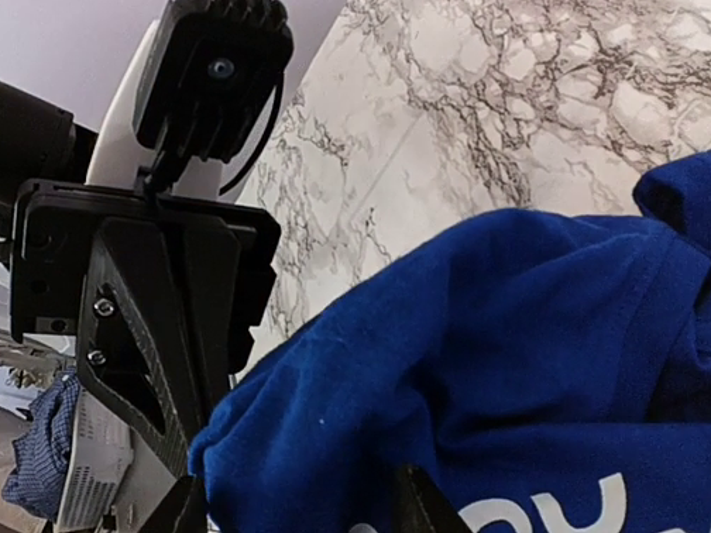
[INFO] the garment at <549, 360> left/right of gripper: Right
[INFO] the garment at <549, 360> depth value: 0.11 m
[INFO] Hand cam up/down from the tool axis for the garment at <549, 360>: Up
